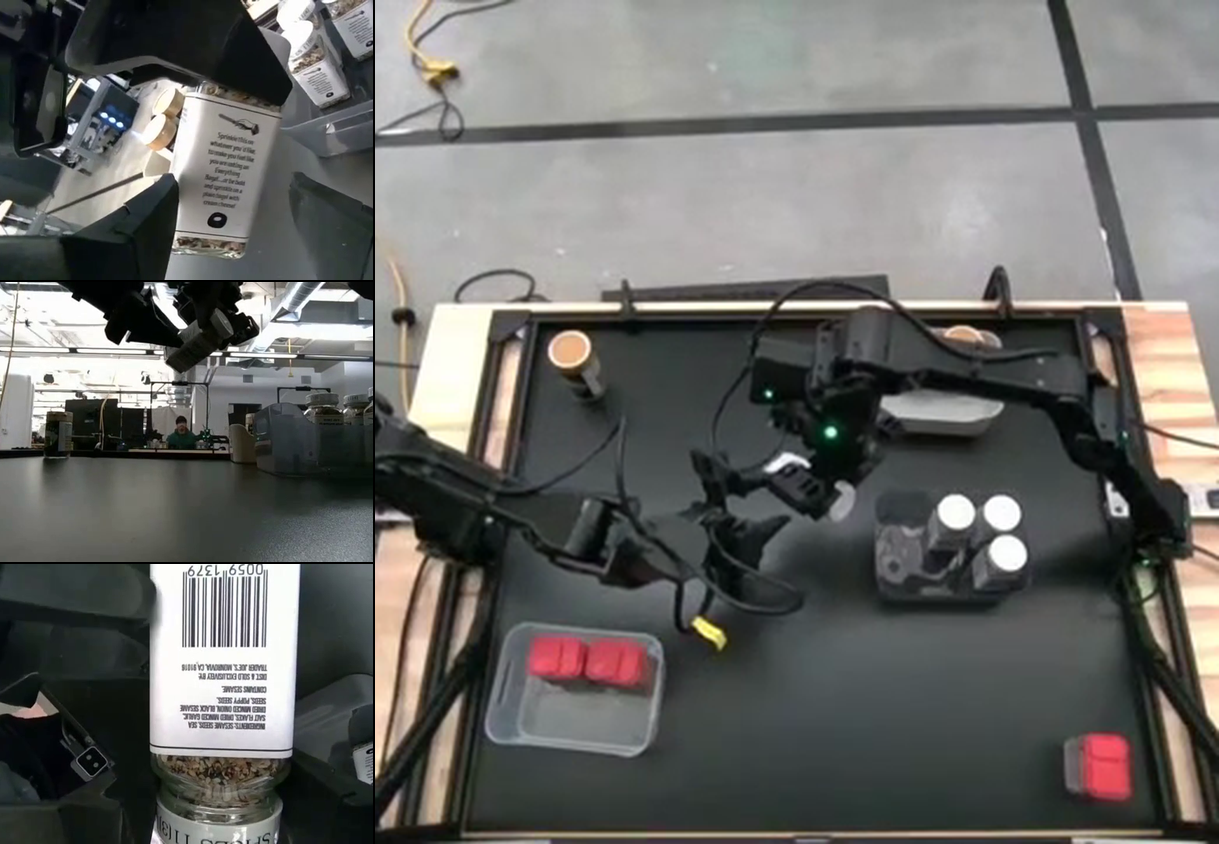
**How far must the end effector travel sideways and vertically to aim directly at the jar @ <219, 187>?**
Left by 6 mm, then down by 2 mm.

